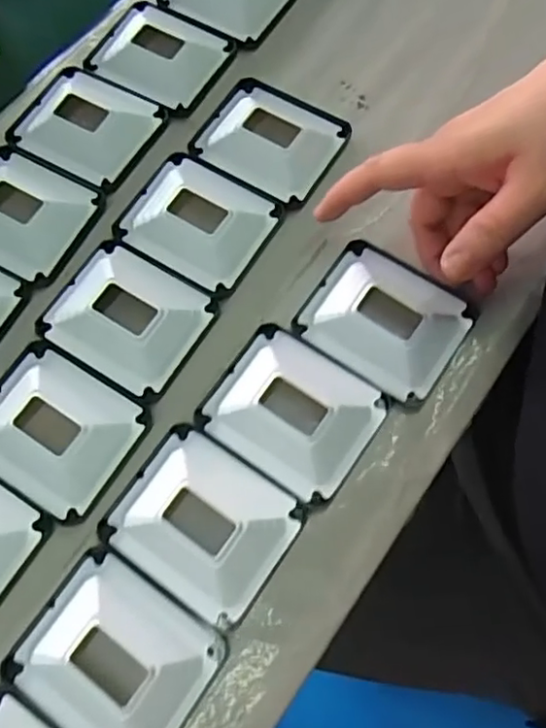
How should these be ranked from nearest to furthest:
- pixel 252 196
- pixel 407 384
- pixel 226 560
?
pixel 226 560 → pixel 407 384 → pixel 252 196

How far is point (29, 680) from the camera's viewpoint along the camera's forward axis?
273mm

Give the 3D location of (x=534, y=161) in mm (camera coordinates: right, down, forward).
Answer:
(110, -86, 258)

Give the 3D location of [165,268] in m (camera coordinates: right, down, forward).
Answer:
(-0.059, -0.053, 0.338)

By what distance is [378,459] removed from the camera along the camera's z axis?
312 millimetres

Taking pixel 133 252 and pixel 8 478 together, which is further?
pixel 133 252

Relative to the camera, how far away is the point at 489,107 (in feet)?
0.89

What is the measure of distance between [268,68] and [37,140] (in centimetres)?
14.9

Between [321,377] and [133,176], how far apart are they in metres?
0.17

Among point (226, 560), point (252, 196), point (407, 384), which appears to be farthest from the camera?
point (252, 196)

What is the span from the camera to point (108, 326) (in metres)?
0.32

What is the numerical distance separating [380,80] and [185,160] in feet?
0.46

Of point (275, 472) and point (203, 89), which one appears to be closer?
point (275, 472)

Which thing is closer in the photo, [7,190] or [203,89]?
[7,190]

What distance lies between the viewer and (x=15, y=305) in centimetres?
33.4

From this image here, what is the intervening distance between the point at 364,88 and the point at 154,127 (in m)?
0.14

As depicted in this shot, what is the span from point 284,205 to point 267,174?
0.02 m

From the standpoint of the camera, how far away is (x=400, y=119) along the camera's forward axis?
37.9 cm

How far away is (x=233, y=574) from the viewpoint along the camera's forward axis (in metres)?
0.28

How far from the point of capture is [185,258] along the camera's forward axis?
0.34 metres

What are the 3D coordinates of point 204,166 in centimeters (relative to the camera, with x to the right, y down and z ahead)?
(-4.0, -11.7, 35.9)

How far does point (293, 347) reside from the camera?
1.057 ft

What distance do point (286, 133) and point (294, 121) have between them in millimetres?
11
